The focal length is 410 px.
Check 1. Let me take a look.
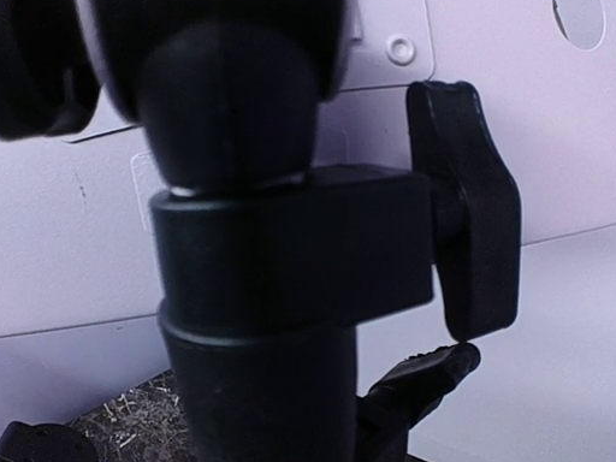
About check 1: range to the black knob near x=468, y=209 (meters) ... 0.06
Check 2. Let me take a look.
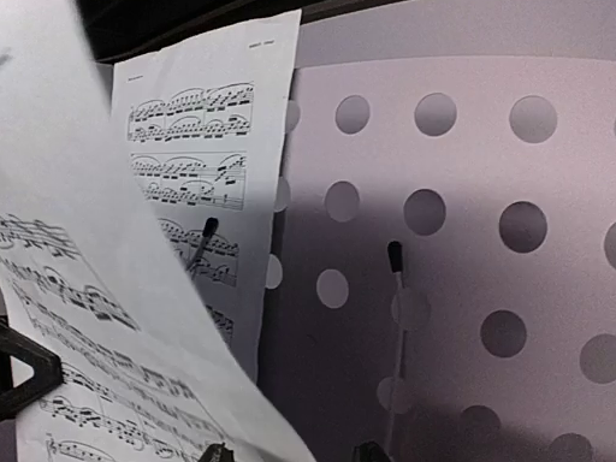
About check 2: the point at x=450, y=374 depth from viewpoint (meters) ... 0.16
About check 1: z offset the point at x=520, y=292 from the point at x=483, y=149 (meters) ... 0.36
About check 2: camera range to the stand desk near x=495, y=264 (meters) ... 0.15
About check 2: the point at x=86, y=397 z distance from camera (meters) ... 0.17
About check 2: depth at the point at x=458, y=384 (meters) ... 0.16
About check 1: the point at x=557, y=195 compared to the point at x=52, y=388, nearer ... point at x=557, y=195
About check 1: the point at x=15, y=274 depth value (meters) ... 0.08
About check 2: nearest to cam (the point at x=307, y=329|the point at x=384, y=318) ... point at x=384, y=318
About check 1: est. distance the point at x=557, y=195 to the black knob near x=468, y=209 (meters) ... 0.05
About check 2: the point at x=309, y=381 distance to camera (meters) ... 0.21
